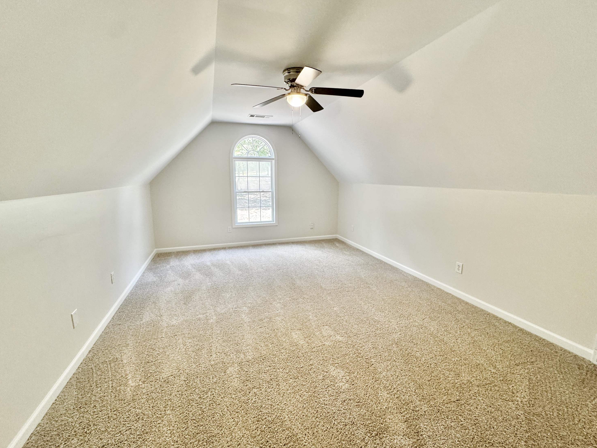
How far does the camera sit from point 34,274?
155 cm

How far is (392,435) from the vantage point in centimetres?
147

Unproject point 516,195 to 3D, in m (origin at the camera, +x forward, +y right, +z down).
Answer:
(2.43, 1.94, -0.26)

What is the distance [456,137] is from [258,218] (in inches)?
148

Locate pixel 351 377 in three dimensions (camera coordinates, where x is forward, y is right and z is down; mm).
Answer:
(1876, 366, 1052)

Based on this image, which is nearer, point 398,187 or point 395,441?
point 395,441

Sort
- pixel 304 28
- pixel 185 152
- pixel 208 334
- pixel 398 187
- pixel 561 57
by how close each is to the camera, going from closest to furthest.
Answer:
pixel 561 57, pixel 304 28, pixel 208 334, pixel 398 187, pixel 185 152

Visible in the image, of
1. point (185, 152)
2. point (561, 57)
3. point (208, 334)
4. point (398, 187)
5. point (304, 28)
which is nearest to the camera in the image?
point (561, 57)

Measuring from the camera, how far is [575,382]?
1.82 m

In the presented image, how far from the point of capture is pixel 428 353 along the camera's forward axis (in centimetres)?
212

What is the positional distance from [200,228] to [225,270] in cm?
137

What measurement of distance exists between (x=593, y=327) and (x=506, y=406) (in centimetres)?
104

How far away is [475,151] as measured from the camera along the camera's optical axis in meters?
2.35

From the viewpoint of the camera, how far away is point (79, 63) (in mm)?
1012

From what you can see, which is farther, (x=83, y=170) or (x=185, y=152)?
(x=185, y=152)

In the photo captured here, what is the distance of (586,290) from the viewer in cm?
203

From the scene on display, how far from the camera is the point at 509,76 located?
1661 mm

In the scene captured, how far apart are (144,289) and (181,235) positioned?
5.56 ft

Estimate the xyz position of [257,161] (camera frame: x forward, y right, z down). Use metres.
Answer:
(5.12, -0.78, -1.19)

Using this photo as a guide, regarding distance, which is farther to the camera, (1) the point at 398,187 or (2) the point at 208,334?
(1) the point at 398,187

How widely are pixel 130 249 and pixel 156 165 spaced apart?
1193 mm

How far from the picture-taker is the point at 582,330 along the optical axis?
2.06 meters

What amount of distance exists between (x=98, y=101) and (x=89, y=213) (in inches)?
51.7
